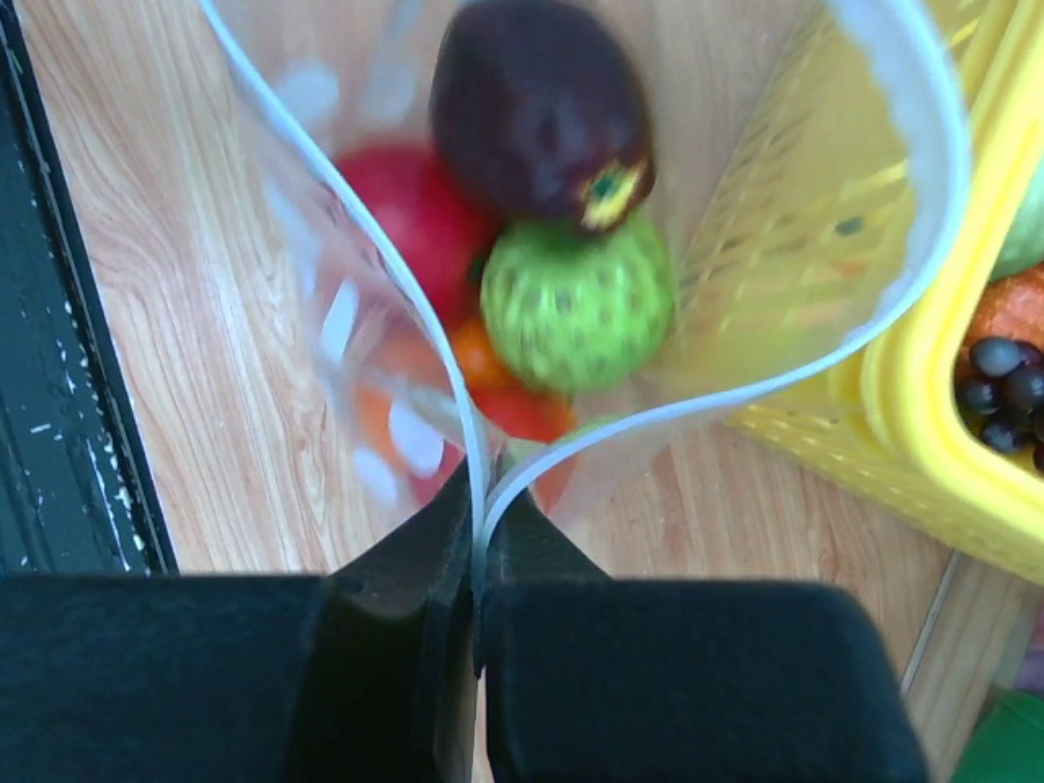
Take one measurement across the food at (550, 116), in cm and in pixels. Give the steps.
Real size ≈ 7.2 cm
Endpoints: (431, 116), (648, 116)
Size in the image = 648 - 431 = 217 px
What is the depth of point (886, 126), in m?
0.192
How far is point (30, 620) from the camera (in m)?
0.032
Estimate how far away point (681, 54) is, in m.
0.372
